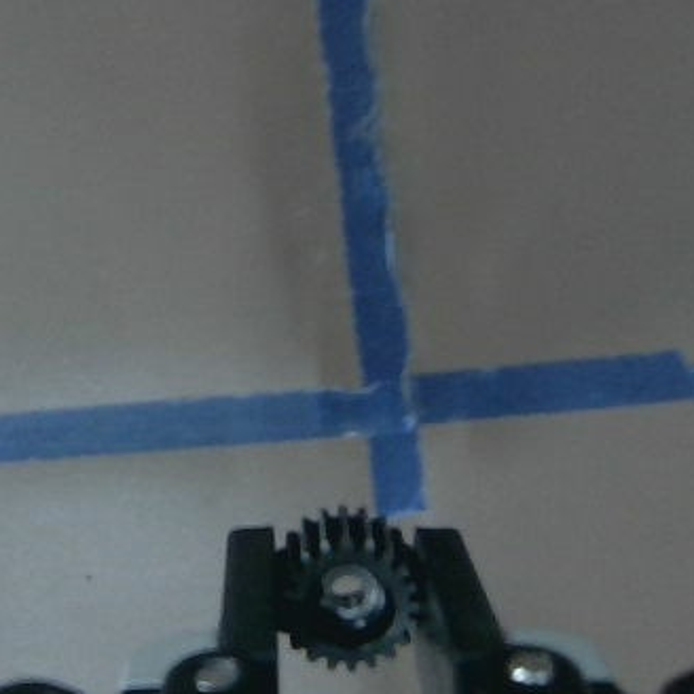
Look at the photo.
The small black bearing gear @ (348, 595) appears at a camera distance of 5.5 in.
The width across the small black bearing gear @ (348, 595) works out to 0.8 in.
